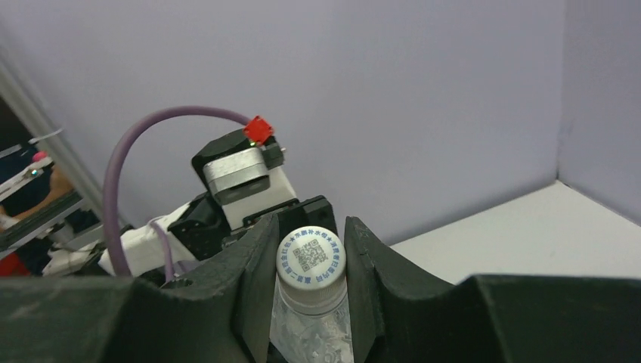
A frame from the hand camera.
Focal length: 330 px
The spot at (62, 119) has a depth from the camera of 58.1 centimetres.
The spot at (460, 181) has a depth from the camera of 81.4 centimetres.
The spot at (501, 218) has a depth from the camera of 81.4 centimetres.
The spot at (131, 211) has a depth from the camera of 68.7 centimetres.
The spot at (66, 26) has a depth from the camera of 52.0 centimetres.
